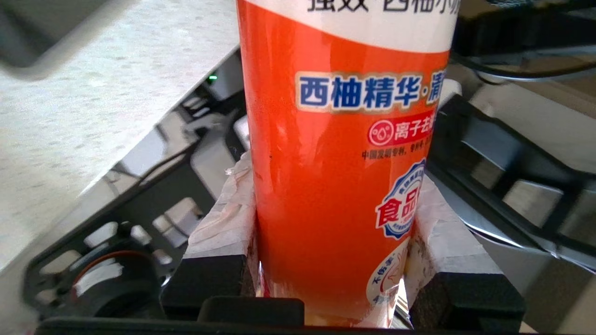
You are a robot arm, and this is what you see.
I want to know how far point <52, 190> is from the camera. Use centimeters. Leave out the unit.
27.6
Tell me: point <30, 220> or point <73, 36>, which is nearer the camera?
point <73, 36>
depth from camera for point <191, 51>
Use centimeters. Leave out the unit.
30.5
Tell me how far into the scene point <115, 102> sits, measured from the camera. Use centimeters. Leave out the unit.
27.5
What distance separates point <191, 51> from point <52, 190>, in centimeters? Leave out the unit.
18.5
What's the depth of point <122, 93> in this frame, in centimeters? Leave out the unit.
27.6
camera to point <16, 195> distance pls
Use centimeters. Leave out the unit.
25.6
